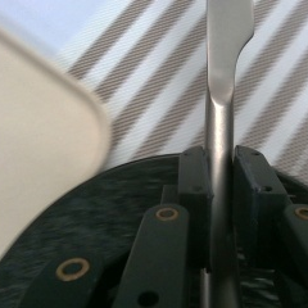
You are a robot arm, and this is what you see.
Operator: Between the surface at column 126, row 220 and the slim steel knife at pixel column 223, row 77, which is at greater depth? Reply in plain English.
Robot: The surface at column 126, row 220 lies farther out.
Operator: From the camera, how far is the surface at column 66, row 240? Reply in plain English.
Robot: Roughly 5.6 inches from the viewpoint.
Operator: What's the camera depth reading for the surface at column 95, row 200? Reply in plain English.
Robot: Depth: 5.6 inches.
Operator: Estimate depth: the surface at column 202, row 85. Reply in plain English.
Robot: Depth: 6.6 inches.
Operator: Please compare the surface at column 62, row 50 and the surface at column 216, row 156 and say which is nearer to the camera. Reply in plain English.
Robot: the surface at column 216, row 156
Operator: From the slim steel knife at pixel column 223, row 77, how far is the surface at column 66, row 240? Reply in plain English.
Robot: ~4.2 inches
